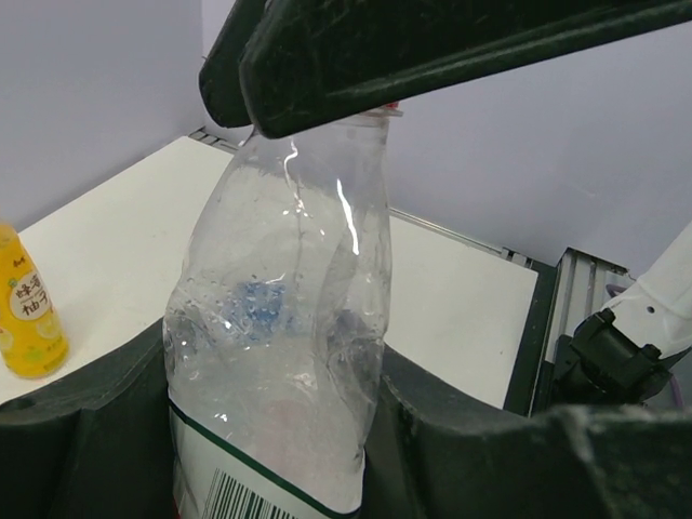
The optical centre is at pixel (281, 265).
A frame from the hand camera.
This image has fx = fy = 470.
Q: In the camera frame (x right, y forward, z up), what are the coordinates of the white barcode label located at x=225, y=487 if the origin is placed at the point where the gripper's fingertips meet? Use inches.
A: (-0.2, -2.4, -1.0)
Q: What are the components, in inches, of the vector that starts at the fingertips and ends at the yellow-orange juice bottle? Use camera axes x right, y forward, z up.
A: (-10.0, 12.4, -1.3)
